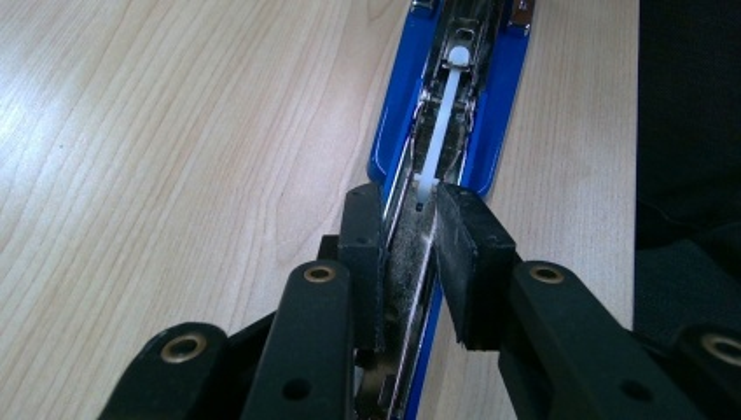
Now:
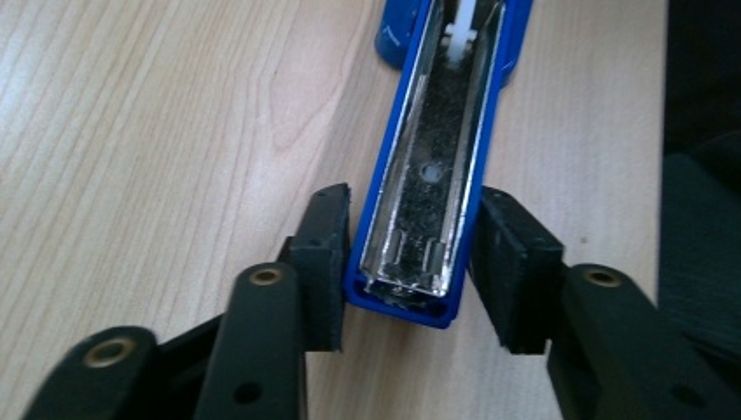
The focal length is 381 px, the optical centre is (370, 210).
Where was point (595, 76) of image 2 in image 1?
[569, 191]
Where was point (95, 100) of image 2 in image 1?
[135, 220]
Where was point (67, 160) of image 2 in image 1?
[109, 271]
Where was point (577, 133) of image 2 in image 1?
[552, 247]
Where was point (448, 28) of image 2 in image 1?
[415, 176]
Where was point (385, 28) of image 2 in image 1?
[373, 157]
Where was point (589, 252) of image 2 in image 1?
hidden
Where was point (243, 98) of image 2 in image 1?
[254, 218]
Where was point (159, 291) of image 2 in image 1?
hidden
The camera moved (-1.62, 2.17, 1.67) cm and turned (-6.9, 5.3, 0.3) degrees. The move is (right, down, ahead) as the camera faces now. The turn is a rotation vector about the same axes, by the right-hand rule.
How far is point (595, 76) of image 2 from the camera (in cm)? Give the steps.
Same point in image 1: (569, 191)
Lens distortion: small
With the camera's turn undone = (569, 191) rotated by (6.9, -5.3, -0.3) degrees = (528, 145)
Disparity in y = 145 - 76 = 69 px
Pixels from centre = 145 - 210 = -65 px
Depth = (focal length * move down - pixels from centre * move ahead) / disparity = (381 * 2.17 - (-65) * 1.67) / 69 = (826.77 - (-108.55)) / 69 = 935.32 / 69 = 13.6 cm
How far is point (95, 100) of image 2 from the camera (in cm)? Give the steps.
Same point in image 1: (135, 220)
Lens distortion: small
With the camera's turn undone = (135, 220) rotated by (6.9, -5.3, -0.3) degrees = (82, 175)
Disparity in y = 175 - 100 = 75 px
Pixels from centre = 175 - 210 = -35 px
Depth = (focal length * move down - pixels from centre * move ahead) / disparity = (381 * 2.17 - (-35) * 1.67) / 75 = (826.77 - (-58.45)) / 75 = 885.22 / 75 = 11.8 cm
